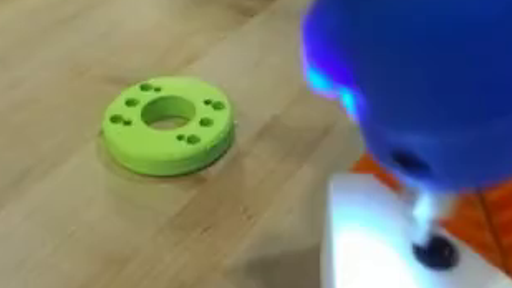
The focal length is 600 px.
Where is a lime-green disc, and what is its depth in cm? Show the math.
Pixel: (168, 118)
Endpoints: (103, 125), (232, 125)
Apparent size = 232 − 103 = 129 px
Real size ≈ 8.6 cm
Distance from the camera = focal length × real size ÷ apparent size = 600 × 8.6 ÷ 129 = 40.0 cm
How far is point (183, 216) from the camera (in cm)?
37.1
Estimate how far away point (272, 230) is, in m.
0.37
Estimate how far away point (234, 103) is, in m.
0.46
